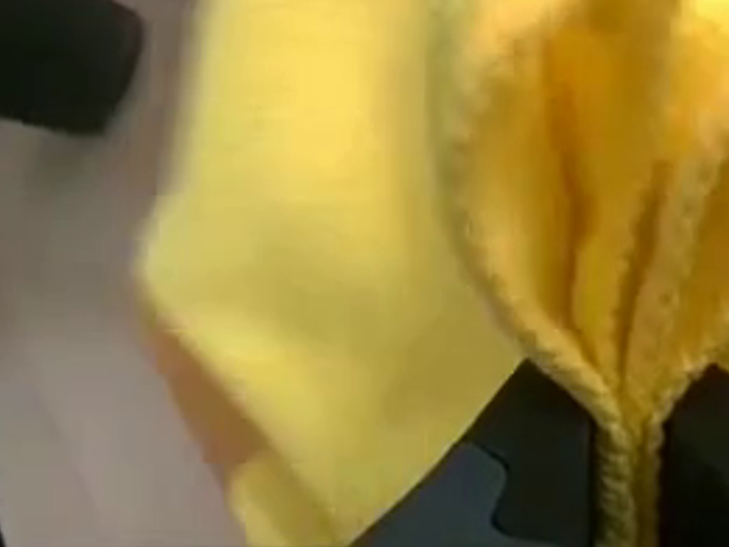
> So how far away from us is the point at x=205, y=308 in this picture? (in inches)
6.2 in
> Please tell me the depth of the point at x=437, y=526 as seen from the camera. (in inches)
2.5 in
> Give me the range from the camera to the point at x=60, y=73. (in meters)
0.417 m
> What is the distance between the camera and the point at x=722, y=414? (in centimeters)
7.6 cm
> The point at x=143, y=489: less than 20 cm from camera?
Nope
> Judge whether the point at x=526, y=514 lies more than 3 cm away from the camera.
Yep
